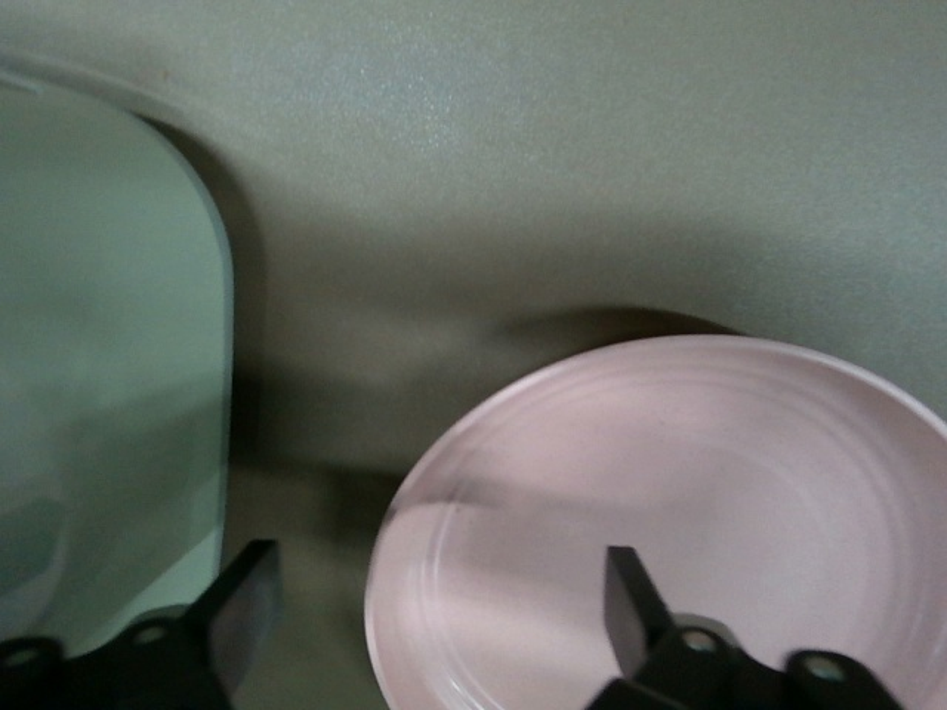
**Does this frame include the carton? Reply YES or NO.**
NO

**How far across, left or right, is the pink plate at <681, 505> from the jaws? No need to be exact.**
8 centimeters to the right

